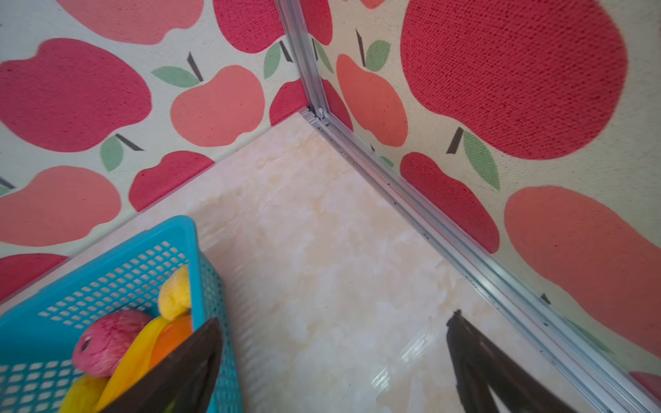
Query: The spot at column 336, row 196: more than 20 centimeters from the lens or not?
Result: Yes
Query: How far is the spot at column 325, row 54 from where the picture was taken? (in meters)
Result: 0.429 meters
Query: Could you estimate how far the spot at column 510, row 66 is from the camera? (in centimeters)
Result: 17.2 centimeters
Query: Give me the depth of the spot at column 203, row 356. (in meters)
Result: 0.084 meters
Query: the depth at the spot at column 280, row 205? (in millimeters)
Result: 399 millimeters
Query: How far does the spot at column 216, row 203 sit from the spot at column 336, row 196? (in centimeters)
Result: 23.3 centimeters
